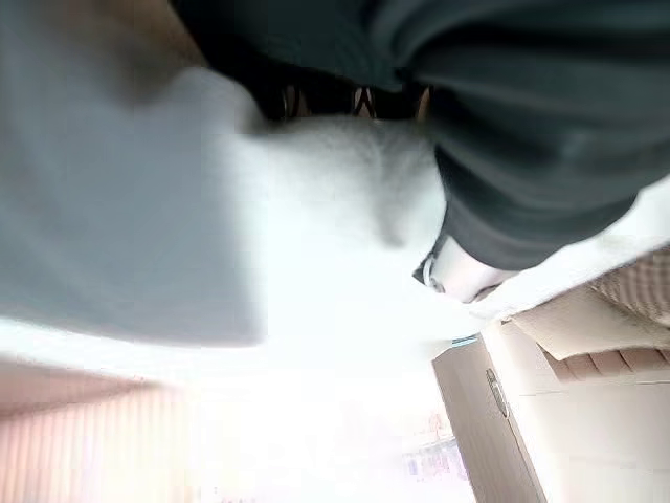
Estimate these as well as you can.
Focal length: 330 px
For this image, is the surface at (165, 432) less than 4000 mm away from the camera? yep
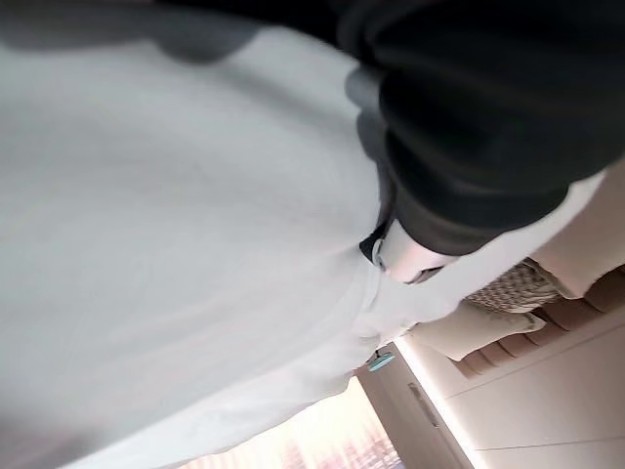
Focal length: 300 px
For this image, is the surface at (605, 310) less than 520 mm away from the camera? nope
